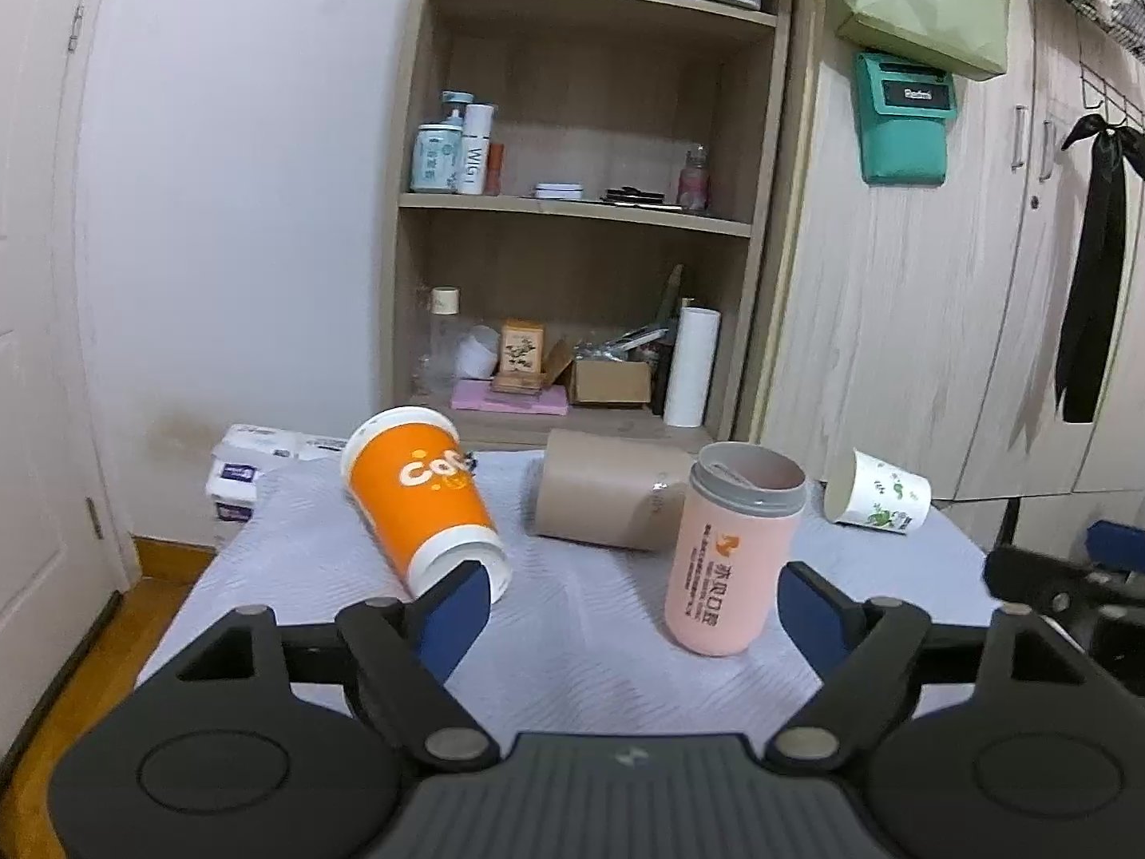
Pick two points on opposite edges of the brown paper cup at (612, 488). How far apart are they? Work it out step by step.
True span ≈ 7.1 cm
Endpoints: (604, 544), (621, 440)
Apparent span = √((621 − 604)² + (544 − 440)²) = 105 px
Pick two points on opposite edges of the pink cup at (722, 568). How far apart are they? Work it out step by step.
True span ≈ 11.9 cm
Endpoints: (697, 652), (760, 446)
Apparent span = √((760 − 697)² + (652 − 446)²) = 215 px
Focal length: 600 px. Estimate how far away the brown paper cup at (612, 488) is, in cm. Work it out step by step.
Distance from the camera = focal length × true span / apparent span = 600 × 7.1 / 105 = 40.6 cm
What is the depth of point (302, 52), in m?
0.82
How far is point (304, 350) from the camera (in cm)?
103.6
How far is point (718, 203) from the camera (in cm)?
87.4
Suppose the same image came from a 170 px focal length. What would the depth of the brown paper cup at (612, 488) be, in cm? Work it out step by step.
Distance from the camera = focal length × true span / apparent span = 170 × 7.1 / 105 = 11.5 cm
